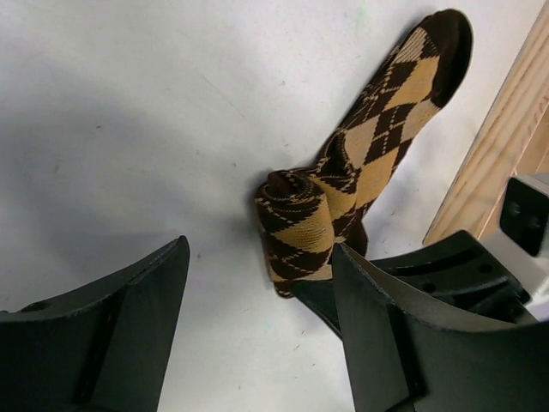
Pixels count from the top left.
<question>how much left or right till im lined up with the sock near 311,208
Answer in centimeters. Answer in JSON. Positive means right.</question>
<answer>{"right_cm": 2.5}</answer>
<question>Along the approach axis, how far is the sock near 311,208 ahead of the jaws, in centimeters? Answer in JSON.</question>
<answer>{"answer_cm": 2.6}</answer>
